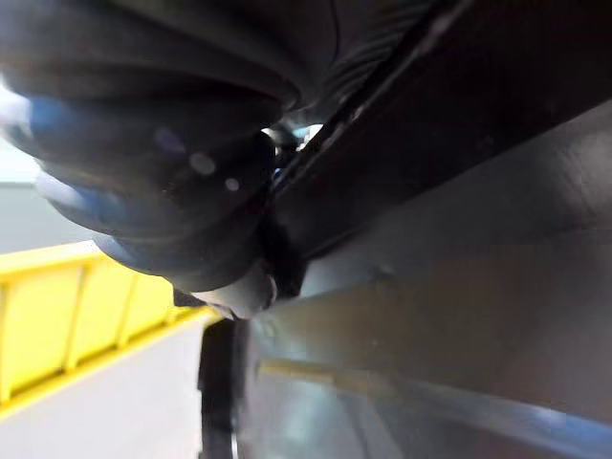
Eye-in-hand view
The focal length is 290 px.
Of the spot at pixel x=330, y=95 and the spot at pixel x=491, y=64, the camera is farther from the spot at pixel x=330, y=95.
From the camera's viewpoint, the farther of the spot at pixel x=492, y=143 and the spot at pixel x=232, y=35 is the spot at pixel x=492, y=143.
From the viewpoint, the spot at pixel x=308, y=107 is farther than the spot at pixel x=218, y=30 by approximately 1.7 inches.
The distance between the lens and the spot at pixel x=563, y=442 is 2.3 inches.
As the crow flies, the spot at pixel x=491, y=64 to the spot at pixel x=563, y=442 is 3.3 inches.
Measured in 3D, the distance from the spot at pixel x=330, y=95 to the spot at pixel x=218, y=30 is 2.1 inches.
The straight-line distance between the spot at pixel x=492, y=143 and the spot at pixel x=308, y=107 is 1.9 inches.
